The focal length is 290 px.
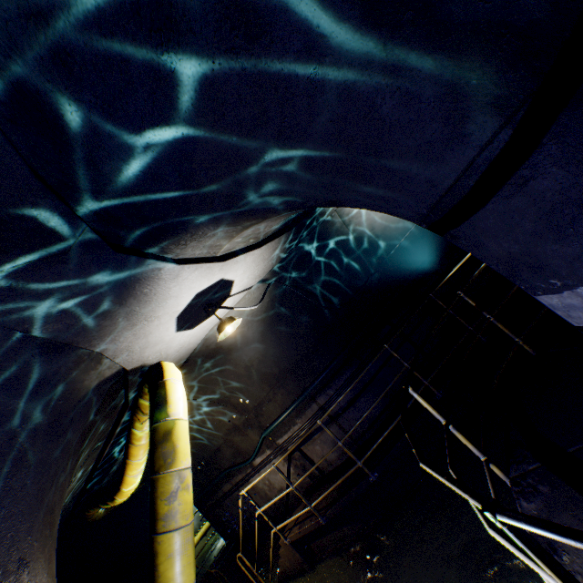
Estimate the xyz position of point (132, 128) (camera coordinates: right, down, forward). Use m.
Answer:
(-0.86, -0.87, 1.57)

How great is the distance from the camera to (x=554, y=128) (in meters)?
1.32

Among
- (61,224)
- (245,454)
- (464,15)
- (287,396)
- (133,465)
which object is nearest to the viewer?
(464,15)

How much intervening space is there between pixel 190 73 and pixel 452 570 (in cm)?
574

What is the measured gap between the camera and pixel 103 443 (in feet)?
18.4

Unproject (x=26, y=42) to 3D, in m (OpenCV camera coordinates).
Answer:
(-1.03, -0.97, 1.13)

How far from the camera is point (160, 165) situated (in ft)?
6.06

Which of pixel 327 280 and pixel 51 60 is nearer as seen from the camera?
pixel 51 60

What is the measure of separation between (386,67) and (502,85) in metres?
0.52

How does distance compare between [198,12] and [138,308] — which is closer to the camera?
[198,12]

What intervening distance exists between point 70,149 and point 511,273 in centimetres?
287

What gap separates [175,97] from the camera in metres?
1.49

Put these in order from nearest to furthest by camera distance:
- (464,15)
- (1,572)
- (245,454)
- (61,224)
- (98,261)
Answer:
(464,15) → (61,224) → (98,261) → (1,572) → (245,454)

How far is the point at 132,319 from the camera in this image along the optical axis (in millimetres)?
3074

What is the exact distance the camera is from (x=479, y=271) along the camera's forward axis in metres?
4.18

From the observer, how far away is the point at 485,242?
77.9 inches

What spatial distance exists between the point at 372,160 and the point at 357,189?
0.32m

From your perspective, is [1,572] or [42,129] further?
[1,572]

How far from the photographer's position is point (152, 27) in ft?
4.01

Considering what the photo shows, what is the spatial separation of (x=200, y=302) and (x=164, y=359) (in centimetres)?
126

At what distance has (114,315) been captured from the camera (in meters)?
2.79

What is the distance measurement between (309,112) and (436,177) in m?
0.84

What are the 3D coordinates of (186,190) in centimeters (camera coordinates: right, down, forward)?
(-77, -74, 214)
